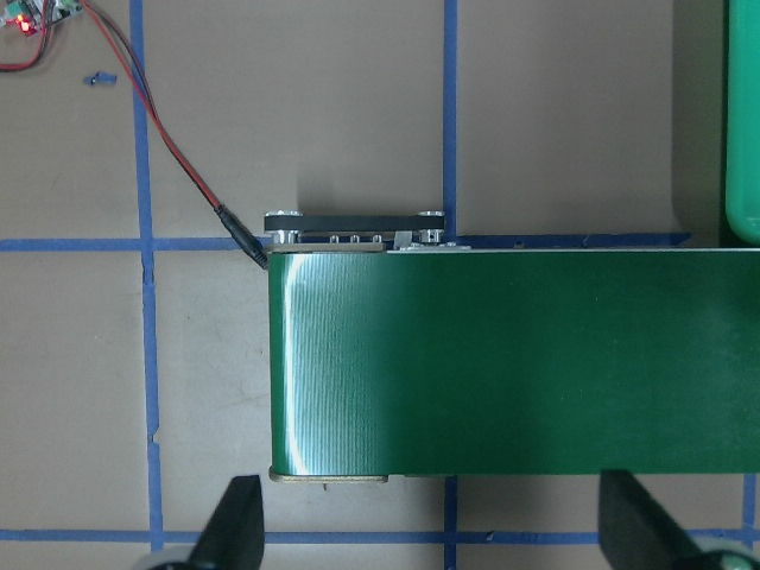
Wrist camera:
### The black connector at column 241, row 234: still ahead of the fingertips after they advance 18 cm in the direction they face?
Yes

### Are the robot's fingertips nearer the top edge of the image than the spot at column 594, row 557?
Yes

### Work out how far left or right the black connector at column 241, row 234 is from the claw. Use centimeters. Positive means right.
-12.4

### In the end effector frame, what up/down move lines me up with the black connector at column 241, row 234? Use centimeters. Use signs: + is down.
-6.8

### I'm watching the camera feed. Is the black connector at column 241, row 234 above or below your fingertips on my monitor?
Above

